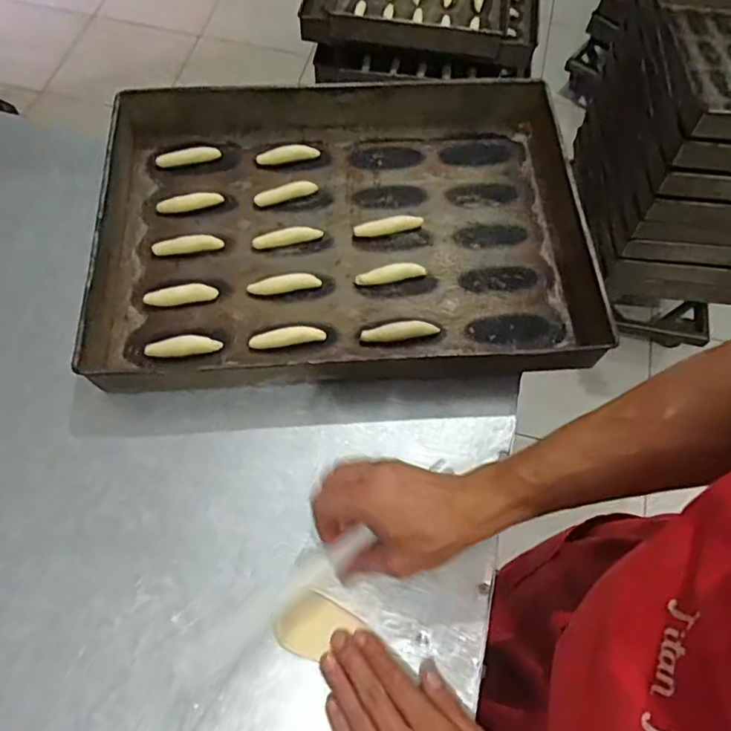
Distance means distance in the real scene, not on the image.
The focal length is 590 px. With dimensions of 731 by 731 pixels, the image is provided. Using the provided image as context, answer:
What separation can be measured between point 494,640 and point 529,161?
0.555 m

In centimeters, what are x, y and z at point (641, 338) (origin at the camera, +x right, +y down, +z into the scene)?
(72.3, -7.1, 154.9)

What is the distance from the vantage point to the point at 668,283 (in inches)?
54.88

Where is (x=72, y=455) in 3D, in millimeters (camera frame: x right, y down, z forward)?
(-280, 85, 564)

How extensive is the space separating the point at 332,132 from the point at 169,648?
0.589 metres

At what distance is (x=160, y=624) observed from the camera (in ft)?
1.663

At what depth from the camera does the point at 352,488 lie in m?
0.480

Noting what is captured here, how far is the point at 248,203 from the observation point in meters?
0.688

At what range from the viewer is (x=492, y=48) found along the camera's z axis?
1.162m

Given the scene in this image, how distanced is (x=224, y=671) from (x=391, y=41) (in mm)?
1139

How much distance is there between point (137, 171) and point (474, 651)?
24.77 inches

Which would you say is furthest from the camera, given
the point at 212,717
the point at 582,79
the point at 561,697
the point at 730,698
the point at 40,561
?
the point at 582,79

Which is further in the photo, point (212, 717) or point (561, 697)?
point (212, 717)

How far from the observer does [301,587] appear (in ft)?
1.704

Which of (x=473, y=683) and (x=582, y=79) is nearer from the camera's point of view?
(x=473, y=683)

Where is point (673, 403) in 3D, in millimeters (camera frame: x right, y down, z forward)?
(214, 27, 411)

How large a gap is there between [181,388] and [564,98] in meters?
1.731

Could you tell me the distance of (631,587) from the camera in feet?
1.156

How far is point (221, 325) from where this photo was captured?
625 millimetres

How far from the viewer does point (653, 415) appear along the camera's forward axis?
42.0 cm

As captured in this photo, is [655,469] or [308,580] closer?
[655,469]

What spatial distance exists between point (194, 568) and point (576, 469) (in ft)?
1.111

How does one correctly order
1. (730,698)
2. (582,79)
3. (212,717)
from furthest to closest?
(582,79)
(212,717)
(730,698)
